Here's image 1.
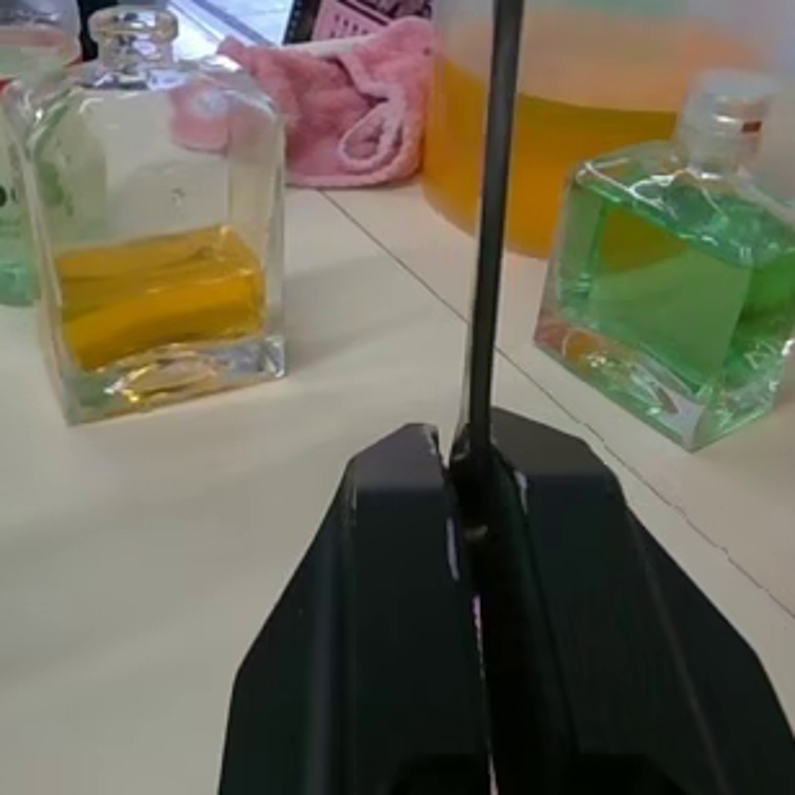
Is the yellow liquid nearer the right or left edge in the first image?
left
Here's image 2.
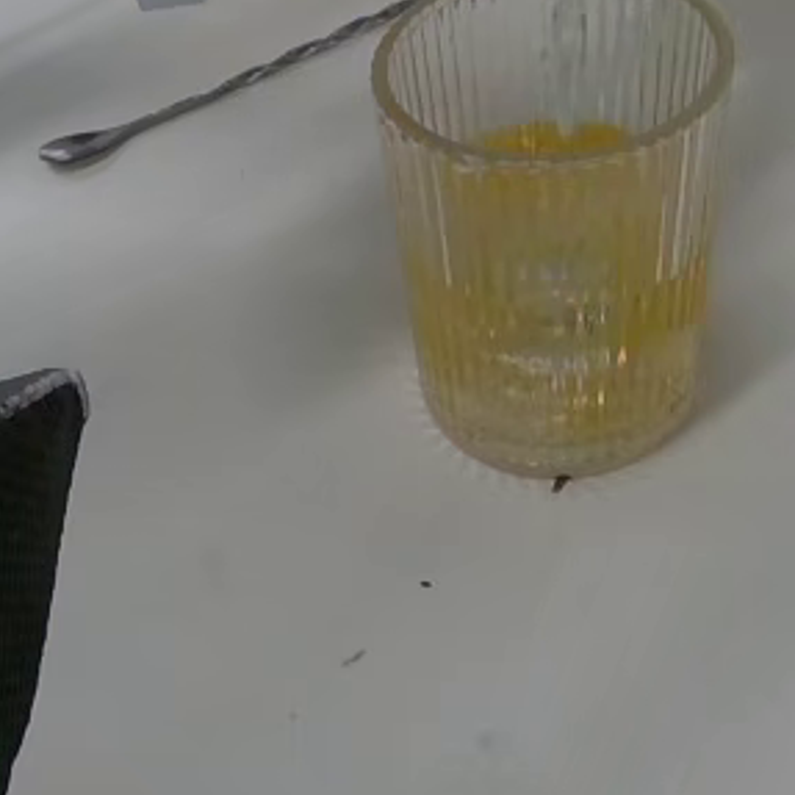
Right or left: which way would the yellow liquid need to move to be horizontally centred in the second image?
left
